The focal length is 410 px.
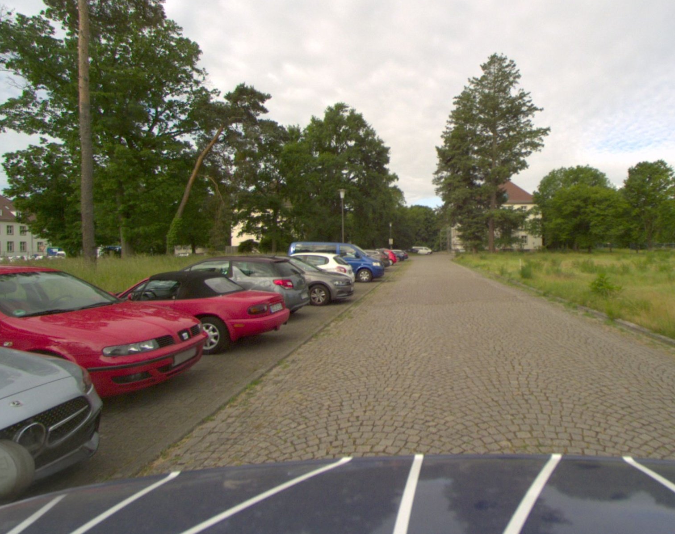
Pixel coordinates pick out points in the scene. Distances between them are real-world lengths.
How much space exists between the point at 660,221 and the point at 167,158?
177 feet

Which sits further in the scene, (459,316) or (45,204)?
(45,204)

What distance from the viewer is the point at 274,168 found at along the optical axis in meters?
59.2

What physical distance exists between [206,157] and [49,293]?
4502 centimetres

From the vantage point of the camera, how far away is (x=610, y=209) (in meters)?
47.5

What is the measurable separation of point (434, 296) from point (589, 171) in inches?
2980

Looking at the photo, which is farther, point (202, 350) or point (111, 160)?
point (111, 160)

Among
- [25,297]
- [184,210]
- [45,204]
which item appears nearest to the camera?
[25,297]

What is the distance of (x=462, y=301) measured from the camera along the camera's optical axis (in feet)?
39.2

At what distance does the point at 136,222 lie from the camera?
4697 centimetres

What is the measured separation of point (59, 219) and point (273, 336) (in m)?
71.2

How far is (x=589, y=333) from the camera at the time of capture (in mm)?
7265

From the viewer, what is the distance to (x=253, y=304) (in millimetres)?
7095

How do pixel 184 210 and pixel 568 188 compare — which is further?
pixel 568 188

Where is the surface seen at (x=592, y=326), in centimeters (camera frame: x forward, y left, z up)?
(795, -554, -132)

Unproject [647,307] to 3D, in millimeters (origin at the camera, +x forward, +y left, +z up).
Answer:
(7157, -6258, -856)

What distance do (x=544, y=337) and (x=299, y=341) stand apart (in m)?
4.59

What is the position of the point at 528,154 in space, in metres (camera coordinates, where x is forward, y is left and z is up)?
(51.99, -26.75, 15.57)

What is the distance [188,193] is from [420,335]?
4195 cm

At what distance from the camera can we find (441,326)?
8516mm

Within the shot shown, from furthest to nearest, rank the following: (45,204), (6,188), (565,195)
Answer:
(6,188) > (45,204) > (565,195)

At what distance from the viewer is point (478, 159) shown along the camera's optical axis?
55.1 m

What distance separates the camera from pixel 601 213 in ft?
170
